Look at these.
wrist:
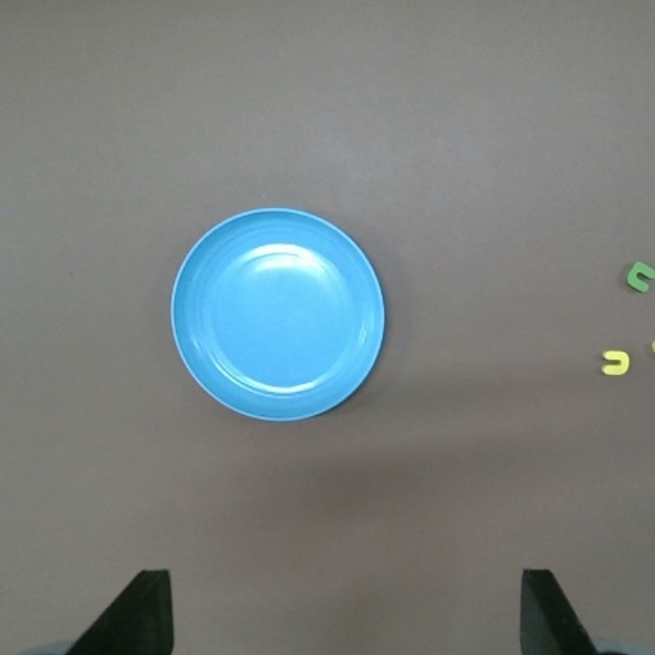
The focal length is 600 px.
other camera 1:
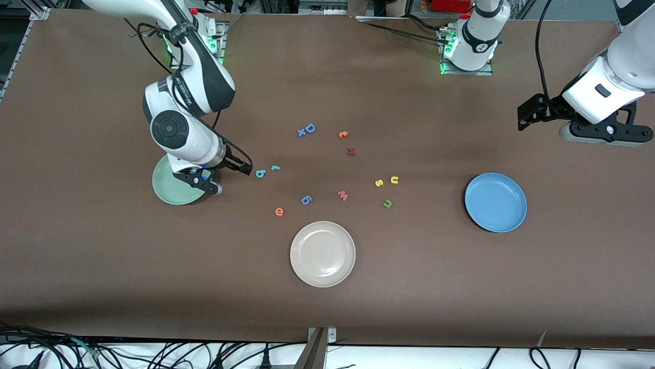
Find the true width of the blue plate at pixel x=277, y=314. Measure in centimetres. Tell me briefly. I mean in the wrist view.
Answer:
Best guess: 20.0 cm.
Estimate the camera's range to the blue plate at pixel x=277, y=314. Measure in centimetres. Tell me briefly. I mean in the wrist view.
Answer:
Around 56.6 cm.
